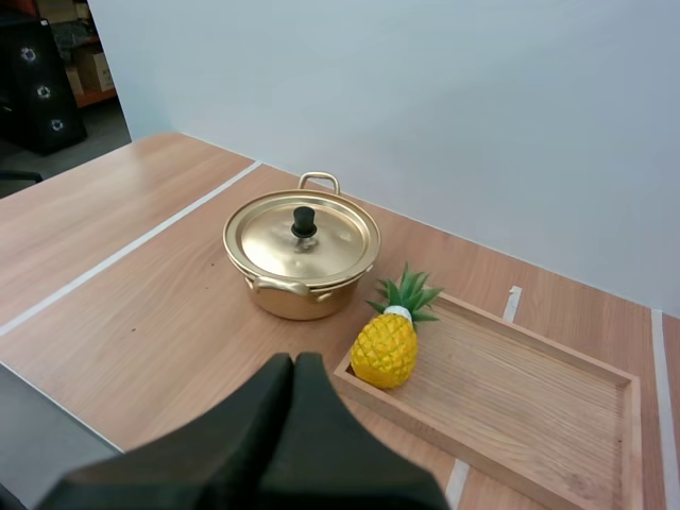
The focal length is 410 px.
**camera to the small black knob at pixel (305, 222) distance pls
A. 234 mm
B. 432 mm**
B

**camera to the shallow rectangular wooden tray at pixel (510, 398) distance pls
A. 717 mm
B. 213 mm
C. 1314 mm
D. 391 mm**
D

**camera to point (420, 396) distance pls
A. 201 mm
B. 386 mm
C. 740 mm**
B

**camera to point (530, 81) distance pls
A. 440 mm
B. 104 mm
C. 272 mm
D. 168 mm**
A

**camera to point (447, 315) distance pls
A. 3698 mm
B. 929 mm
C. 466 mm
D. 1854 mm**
C

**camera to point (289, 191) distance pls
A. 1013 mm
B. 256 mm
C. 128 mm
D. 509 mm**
D

